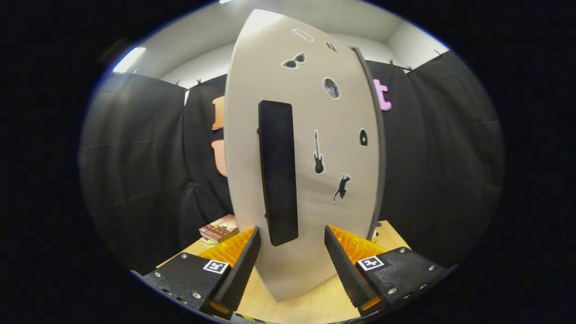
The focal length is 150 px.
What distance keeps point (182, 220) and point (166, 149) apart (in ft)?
1.932

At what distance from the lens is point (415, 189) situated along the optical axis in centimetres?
68.7

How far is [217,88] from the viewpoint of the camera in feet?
2.846

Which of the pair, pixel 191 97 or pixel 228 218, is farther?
pixel 191 97

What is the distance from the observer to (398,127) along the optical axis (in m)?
0.687

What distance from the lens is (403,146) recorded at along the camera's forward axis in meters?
0.691

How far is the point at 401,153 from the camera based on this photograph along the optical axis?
0.699 m

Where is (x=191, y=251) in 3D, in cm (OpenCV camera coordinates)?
(-46.9, 44.9, 45.4)

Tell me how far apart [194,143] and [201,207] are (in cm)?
52.1

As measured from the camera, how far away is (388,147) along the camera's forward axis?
0.714 metres

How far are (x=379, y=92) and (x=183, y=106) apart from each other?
1.468m

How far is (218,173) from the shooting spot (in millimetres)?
864

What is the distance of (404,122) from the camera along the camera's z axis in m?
0.672

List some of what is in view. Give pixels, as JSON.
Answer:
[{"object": "wooden table", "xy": [310, 306]}, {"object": "long black handle", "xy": [277, 173]}, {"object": "light strip", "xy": [128, 59]}, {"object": "beige shoe cabinet door", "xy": [306, 180]}]

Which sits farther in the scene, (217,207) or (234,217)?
(217,207)

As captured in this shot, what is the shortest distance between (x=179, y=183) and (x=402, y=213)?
5.026 ft

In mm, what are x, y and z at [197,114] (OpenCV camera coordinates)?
(-704, -454, 874)
